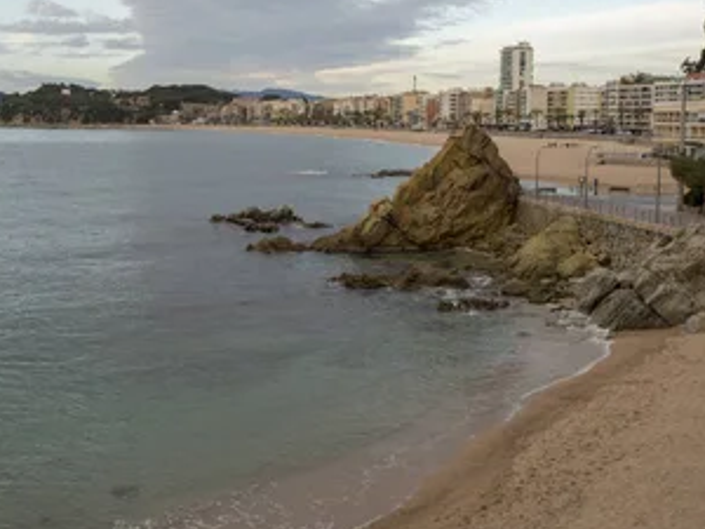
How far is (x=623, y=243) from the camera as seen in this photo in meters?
39.0

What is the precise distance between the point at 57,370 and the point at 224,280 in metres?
15.4

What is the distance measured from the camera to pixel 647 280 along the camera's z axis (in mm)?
31408

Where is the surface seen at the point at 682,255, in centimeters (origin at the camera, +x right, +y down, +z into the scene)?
(1093, -40, 3209)

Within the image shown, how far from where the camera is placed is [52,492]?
55.0ft

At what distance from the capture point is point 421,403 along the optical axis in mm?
22843

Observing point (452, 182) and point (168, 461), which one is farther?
point (452, 182)

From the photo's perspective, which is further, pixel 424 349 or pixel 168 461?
pixel 424 349

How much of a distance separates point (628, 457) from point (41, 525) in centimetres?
1082

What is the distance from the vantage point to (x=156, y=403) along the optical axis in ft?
73.1

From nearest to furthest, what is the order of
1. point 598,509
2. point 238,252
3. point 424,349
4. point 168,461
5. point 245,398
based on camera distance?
point 598,509 < point 168,461 < point 245,398 < point 424,349 < point 238,252

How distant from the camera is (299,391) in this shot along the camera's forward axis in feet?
77.8

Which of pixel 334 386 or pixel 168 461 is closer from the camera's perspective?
pixel 168 461

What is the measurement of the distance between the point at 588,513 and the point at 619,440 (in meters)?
4.04

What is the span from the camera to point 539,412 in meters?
21.8

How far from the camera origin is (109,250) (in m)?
47.3

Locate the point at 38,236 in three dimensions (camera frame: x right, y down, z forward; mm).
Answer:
(-18716, -1616, 51936)

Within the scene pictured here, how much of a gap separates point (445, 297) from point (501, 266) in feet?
24.6

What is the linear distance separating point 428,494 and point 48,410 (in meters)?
9.68

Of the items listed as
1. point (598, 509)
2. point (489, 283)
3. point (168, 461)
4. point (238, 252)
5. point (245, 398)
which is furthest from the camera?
point (238, 252)

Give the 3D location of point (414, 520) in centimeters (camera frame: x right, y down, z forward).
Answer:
(99, 430, 1595)

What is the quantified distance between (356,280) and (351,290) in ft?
3.11

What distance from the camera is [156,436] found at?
65.4 ft
